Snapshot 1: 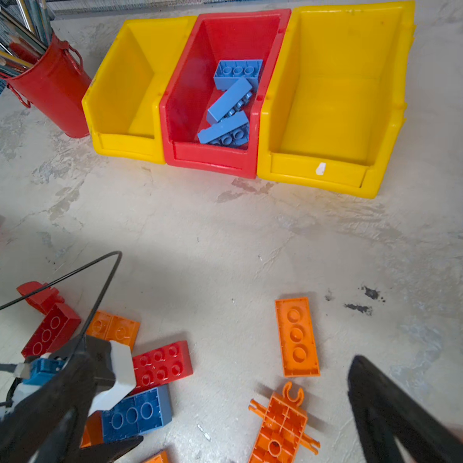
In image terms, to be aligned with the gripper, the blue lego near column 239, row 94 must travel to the left.
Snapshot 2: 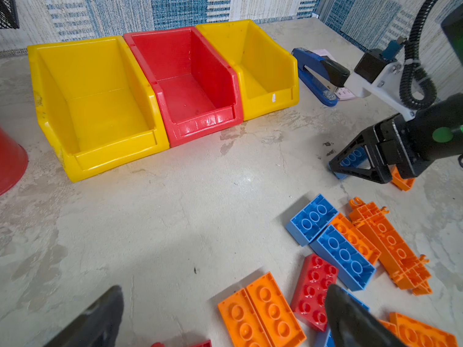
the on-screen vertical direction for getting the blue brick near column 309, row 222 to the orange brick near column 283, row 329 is down
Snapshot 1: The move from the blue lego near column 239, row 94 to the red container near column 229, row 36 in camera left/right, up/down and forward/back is 0 inches to the left, 3 inches up and 0 inches forward.
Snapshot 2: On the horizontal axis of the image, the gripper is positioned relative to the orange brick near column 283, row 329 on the left.
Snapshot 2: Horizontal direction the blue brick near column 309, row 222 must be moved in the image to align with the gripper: left.
